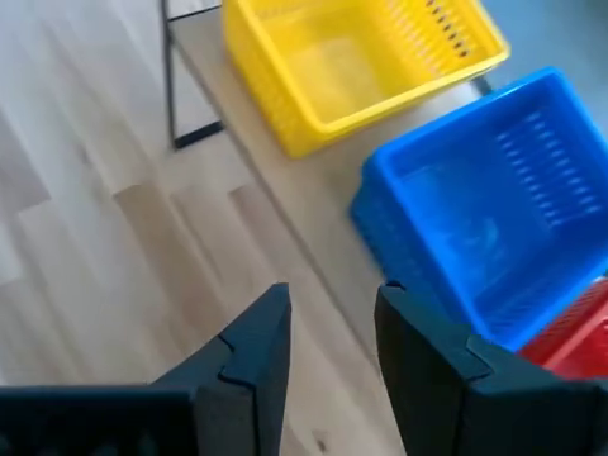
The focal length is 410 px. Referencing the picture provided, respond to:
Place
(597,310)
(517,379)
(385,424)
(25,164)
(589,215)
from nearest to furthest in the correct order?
(517,379) < (597,310) < (589,215) < (25,164) < (385,424)

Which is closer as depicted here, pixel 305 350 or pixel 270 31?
pixel 270 31

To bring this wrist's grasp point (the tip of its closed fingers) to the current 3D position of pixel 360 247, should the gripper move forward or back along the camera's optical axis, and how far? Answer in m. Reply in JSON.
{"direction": "forward", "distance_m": 0.150}

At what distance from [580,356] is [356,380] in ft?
0.610

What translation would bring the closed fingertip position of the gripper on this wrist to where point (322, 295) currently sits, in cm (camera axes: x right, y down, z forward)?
(1.0, 4.8, 29.6)

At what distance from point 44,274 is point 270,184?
0.215 metres

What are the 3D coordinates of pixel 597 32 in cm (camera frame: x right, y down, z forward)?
(153.4, -102.5, 216.7)

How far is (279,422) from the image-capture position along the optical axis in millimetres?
83

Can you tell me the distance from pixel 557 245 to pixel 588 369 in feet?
0.326

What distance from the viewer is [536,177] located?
0.290 m

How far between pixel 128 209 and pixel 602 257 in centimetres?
35.2

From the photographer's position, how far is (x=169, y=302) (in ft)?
1.166

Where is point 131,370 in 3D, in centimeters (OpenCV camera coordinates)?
(-14.2, 11.7, 33.1)

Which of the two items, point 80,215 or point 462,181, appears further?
point 80,215

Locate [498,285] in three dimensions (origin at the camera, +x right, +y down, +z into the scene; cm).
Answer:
(12.6, 3.8, 26.8)

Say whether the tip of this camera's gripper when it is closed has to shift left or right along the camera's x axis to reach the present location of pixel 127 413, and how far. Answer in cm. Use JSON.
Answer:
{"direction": "left", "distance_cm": 2.3}

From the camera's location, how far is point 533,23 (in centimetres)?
199.9

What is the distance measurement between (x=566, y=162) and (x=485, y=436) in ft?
0.884

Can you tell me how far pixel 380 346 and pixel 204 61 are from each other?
0.227 m

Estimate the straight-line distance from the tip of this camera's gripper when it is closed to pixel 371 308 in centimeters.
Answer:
15.0

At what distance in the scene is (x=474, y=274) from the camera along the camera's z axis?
0.885ft

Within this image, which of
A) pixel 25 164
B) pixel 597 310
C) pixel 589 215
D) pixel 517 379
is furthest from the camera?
pixel 25 164

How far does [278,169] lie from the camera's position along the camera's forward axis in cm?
25.7

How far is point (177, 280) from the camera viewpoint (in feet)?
1.190

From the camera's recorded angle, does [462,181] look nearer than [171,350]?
Yes

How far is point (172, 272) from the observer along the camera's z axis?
1.191 ft

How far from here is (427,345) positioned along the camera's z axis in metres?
0.073
